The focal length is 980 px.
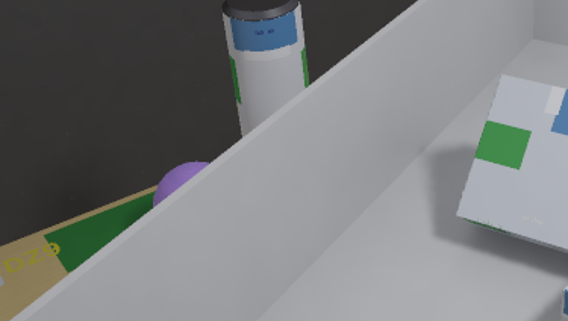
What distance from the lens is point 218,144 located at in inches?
45.63

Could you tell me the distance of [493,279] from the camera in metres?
0.60

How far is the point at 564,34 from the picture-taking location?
0.83 meters

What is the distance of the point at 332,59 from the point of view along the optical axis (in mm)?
1186

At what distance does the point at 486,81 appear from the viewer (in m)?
0.79

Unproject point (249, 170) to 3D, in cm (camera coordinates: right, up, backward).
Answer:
(-1.9, -0.5, -54.7)

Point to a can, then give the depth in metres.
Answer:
(264, 50), 0.660 metres

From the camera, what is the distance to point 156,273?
50.5cm

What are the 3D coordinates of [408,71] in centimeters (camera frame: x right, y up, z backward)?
(8.6, 6.2, -67.3)

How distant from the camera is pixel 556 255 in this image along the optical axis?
1.994ft

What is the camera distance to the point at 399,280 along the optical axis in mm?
607
